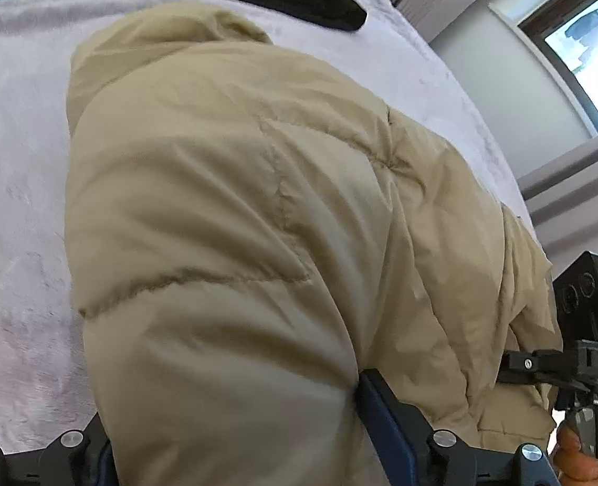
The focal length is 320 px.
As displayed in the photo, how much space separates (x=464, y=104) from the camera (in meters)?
0.74

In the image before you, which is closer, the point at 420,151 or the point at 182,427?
the point at 182,427

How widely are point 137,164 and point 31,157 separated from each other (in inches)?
7.45

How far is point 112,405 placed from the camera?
0.220ft

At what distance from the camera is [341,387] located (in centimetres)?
10.7

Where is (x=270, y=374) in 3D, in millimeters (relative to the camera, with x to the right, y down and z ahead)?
(-8, 37, 88)

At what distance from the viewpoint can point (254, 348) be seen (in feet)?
0.28

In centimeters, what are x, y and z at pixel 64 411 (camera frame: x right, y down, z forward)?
(-12.8, 9.0, 12.7)

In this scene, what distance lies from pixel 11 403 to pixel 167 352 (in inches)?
5.65

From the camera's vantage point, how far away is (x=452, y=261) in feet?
0.48

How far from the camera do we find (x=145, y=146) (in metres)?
0.09

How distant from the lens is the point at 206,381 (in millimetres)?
75

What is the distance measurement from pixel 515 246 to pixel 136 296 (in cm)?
19.1

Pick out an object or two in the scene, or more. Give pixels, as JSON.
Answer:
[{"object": "beige puffer jacket", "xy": [255, 264]}]

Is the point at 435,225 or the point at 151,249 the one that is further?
the point at 435,225

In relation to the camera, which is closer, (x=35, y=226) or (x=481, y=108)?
(x=35, y=226)

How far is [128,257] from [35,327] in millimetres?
132

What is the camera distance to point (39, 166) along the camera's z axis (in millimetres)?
185
